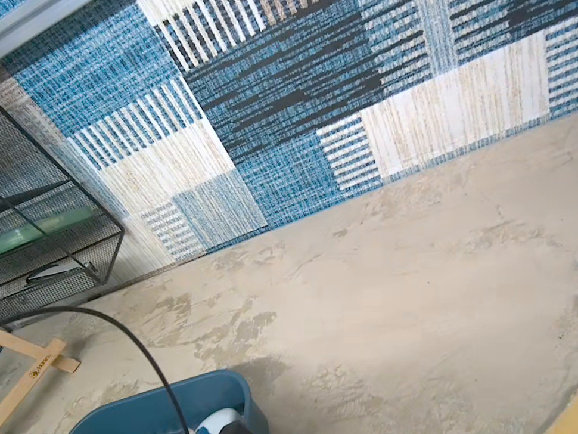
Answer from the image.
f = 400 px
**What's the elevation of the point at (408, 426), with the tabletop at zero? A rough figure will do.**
Roughly 0 centimeters.

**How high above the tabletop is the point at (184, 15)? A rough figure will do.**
Roughly 30 centimeters.

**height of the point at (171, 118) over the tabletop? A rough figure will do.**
Roughly 21 centimeters.

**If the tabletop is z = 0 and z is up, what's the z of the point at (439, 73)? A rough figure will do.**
Roughly 11 centimeters.

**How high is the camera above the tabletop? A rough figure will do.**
Roughly 35 centimeters.

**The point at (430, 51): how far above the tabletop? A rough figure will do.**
Roughly 14 centimeters.

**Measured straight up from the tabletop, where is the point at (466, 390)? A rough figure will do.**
Roughly 0 centimeters.

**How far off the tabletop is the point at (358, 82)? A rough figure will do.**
Roughly 14 centimeters.

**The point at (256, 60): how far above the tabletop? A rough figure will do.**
Roughly 22 centimeters.

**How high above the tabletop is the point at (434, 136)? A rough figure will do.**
Roughly 3 centimeters.

